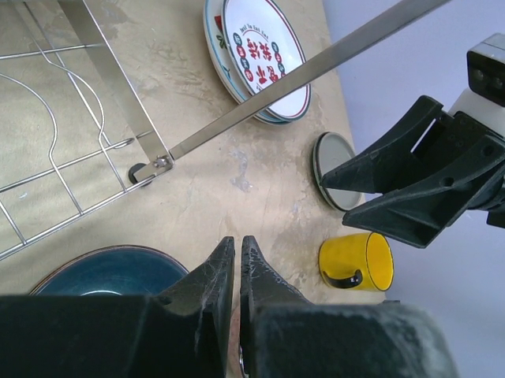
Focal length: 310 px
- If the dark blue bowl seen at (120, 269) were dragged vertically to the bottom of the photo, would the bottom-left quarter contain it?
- Yes
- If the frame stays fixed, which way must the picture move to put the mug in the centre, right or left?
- Left
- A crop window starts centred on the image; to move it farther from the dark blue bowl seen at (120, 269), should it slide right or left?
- Right
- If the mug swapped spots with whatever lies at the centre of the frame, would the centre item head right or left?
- Right
